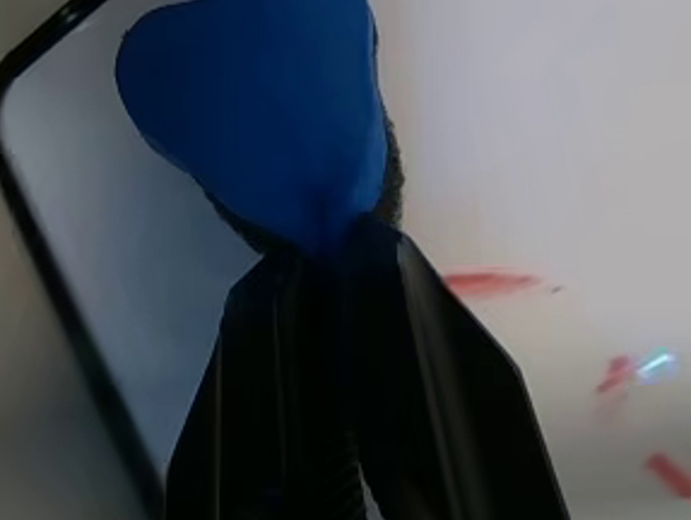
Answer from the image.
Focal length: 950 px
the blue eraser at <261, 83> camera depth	12.6 centimeters.
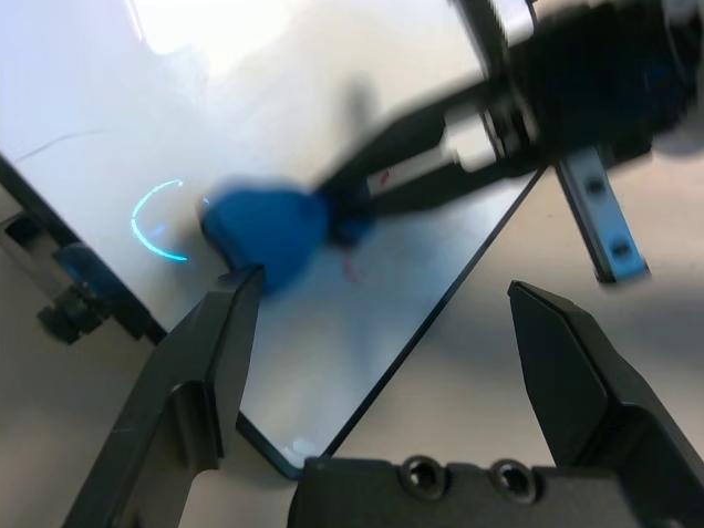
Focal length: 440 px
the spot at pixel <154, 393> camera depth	7.3 centimeters.
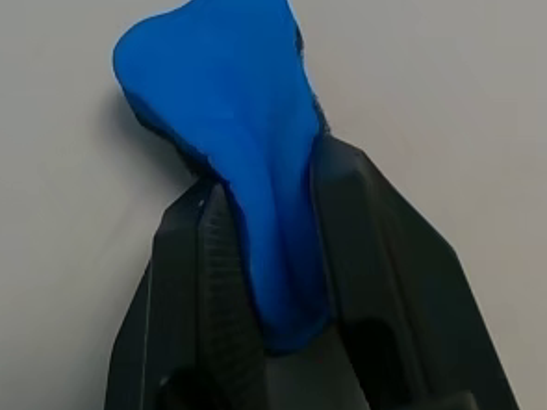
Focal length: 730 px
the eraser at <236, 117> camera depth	13.4 centimeters.
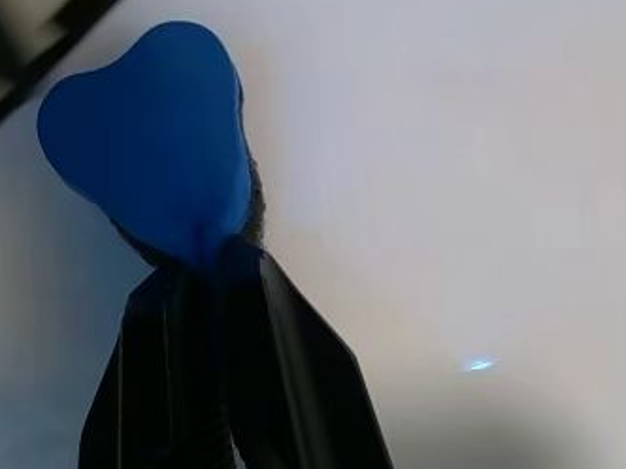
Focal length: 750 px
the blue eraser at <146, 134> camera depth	12.8 centimeters.
